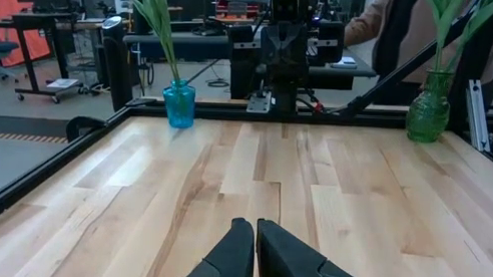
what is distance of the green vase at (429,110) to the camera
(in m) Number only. 0.620
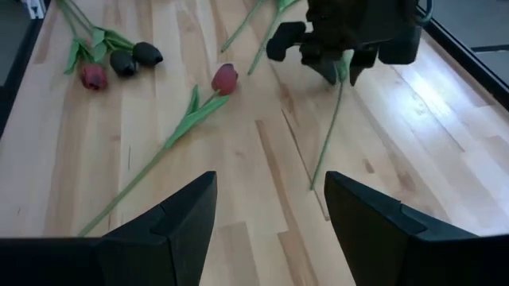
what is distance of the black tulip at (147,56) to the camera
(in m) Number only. 0.392
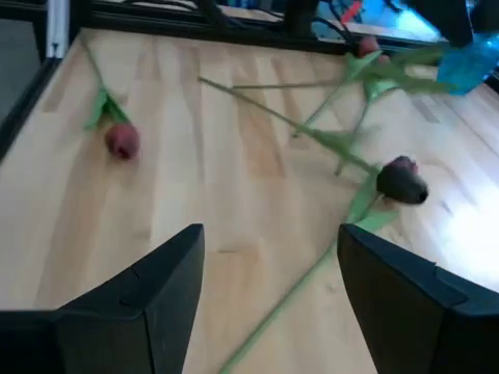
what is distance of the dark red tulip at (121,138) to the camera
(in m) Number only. 0.315
